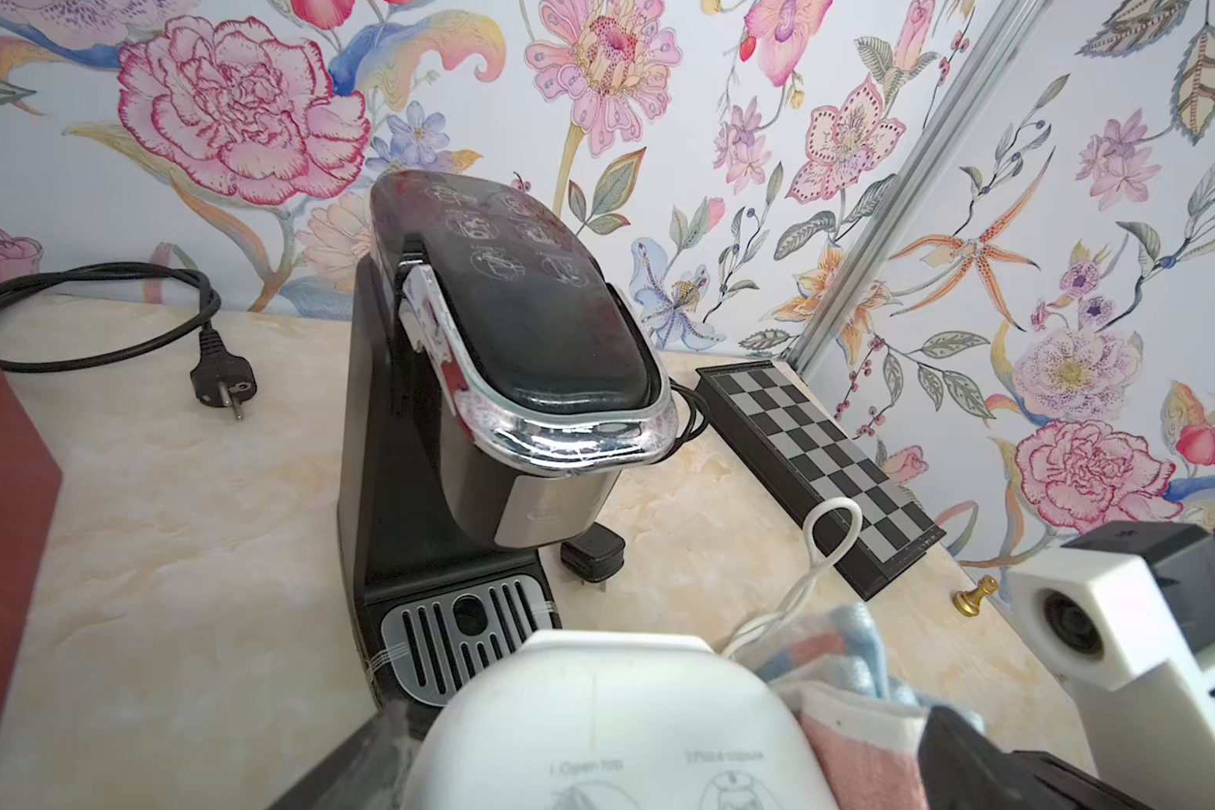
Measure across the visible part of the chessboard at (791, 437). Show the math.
Real size: about 31.3 cm
Endpoints: (728, 365), (906, 569)
Size in the image = sqrt((906 - 728)^2 + (569 - 365)^2) = 271 px
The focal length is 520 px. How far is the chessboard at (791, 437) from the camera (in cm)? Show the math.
Distance = focal length * real size / size in the image = 520 * 31.3 / 271 = 60.1 cm
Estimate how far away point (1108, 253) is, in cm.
59.4
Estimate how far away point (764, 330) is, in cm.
86.2
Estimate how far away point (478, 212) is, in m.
0.247
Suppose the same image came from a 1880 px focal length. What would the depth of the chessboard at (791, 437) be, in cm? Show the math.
Distance = focal length * real size / size in the image = 1880 * 31.3 / 271 = 217.1 cm
